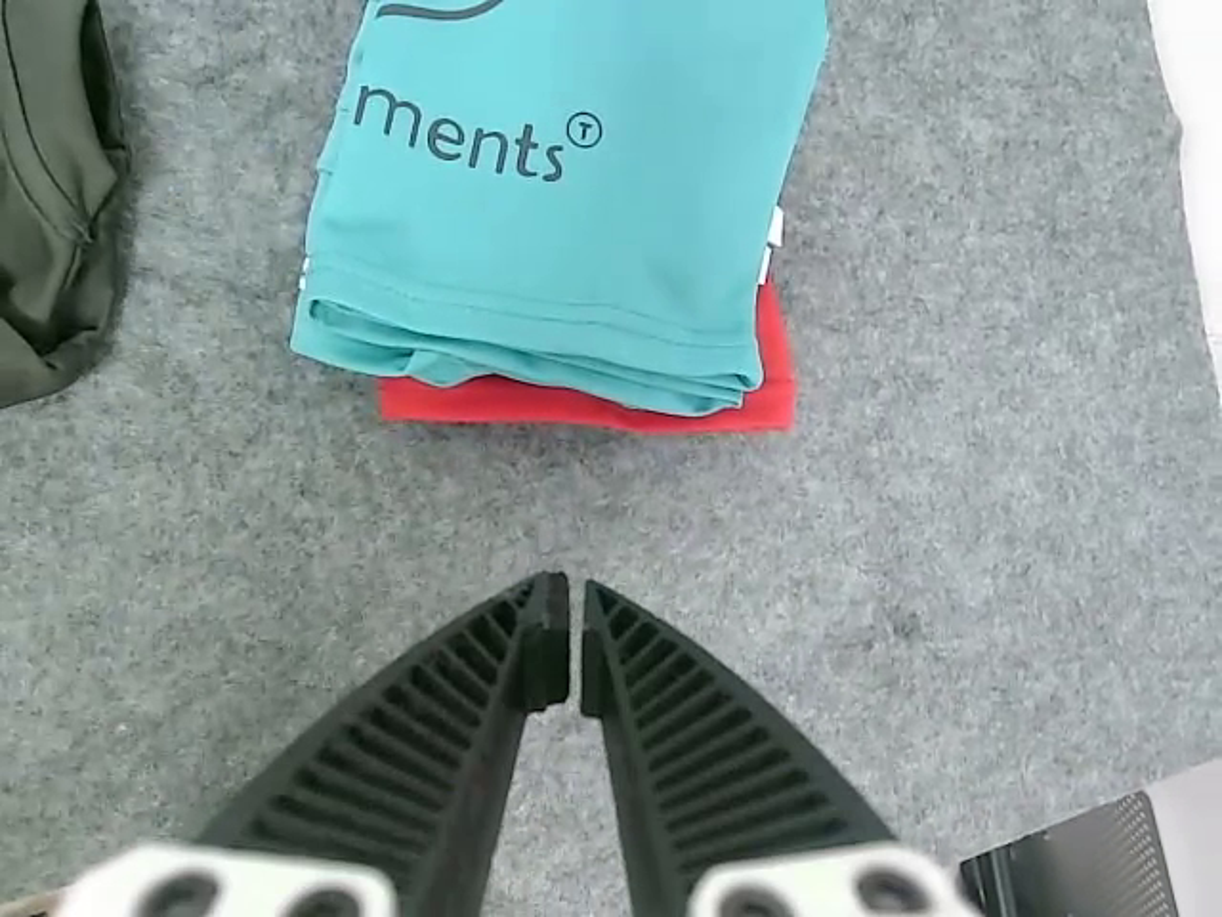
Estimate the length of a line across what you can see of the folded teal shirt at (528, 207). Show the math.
Real size ≈ 14.7 cm
Edge pixels: (314, 201), (780, 215)
Apparent size = √((780 - 314)² + (215 - 201)²) = 466 px
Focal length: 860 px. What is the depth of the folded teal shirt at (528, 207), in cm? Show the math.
Distance from the camera = focal length × real size / apparent size = 860 × 14.7 / 466 = 27.1 cm
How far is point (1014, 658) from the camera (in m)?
0.37
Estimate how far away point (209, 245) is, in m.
0.28
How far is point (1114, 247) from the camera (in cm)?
39.7
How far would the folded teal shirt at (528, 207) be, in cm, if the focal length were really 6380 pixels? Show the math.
Distance from the camera = focal length × real size / apparent size = 6380 × 14.7 / 466 = 201.3 cm
